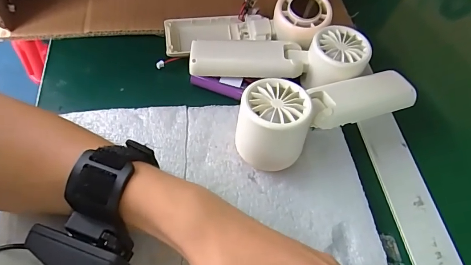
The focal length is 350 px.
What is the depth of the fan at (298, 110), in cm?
30.2
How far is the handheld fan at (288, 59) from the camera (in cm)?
33.9
